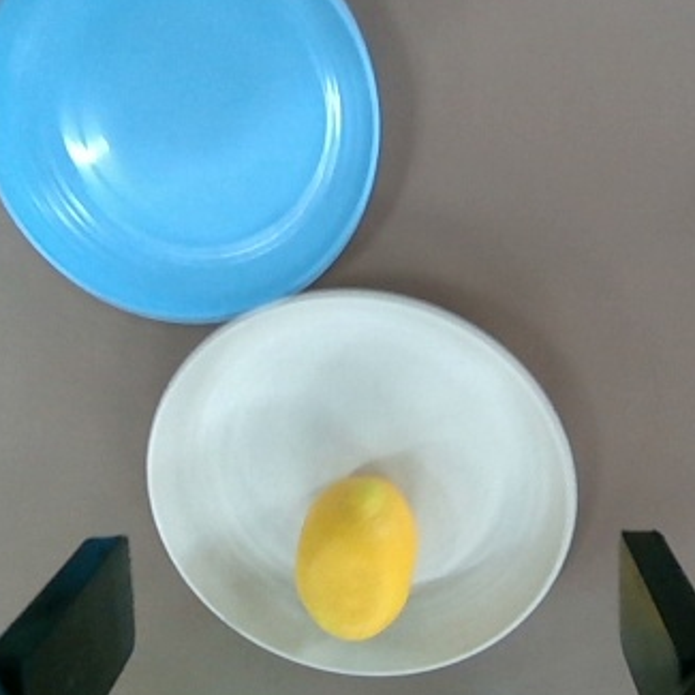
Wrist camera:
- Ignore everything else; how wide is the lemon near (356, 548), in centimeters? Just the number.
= 5.8
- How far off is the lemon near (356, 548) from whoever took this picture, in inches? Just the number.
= 15.8
